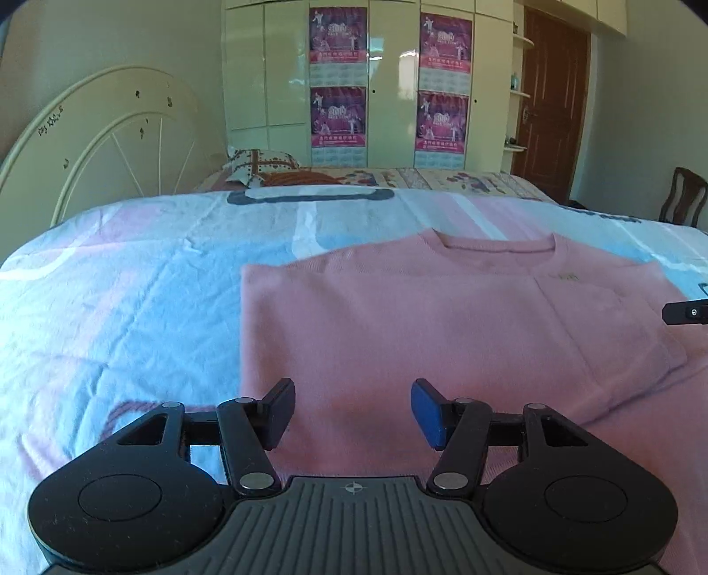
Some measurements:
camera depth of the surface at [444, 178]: 1.65 m
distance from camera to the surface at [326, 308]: 0.25 m
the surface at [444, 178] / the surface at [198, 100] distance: 1.44 m
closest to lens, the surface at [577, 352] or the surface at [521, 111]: the surface at [577, 352]
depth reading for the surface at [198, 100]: 1.42 m
